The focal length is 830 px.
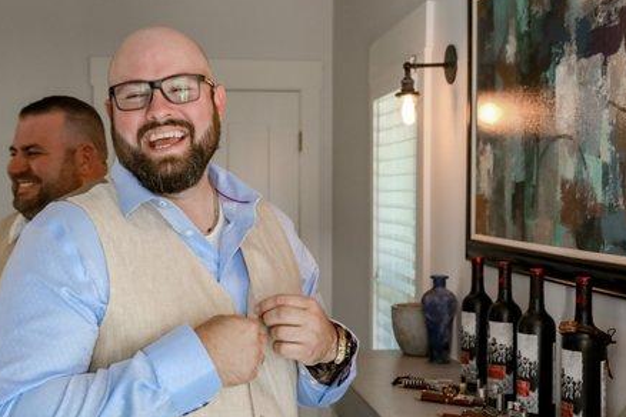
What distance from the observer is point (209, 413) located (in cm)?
128

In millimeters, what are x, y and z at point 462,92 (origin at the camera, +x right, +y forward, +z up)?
(419, 2361, 327)

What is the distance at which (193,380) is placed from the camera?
44.5 inches

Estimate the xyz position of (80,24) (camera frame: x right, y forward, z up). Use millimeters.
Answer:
(-1133, 4006, 897)

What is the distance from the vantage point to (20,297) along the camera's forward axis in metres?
1.16

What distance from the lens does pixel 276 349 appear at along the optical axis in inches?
49.1

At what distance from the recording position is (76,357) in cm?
115

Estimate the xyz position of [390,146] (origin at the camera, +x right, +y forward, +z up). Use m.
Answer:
(0.29, 3.12, 0.23)

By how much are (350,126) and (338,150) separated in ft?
1.04

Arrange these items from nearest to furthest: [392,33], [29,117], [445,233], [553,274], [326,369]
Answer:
[326,369] < [553,274] < [29,117] < [445,233] < [392,33]

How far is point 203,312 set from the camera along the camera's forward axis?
4.23ft

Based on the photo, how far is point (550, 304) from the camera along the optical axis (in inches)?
71.7

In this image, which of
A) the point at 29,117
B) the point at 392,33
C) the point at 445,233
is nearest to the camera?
the point at 29,117

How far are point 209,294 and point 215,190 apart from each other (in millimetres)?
286

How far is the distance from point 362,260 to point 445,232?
1135 mm

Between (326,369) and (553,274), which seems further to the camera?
(553,274)

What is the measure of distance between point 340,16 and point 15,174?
2.33 m

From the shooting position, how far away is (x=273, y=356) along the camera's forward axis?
1406 millimetres

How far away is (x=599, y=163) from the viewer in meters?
1.59

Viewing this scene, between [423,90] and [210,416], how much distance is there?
1.62m

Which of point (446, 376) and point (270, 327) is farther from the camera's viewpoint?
point (446, 376)

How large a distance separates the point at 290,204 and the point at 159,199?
293 cm

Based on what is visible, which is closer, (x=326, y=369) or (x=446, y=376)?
(x=326, y=369)
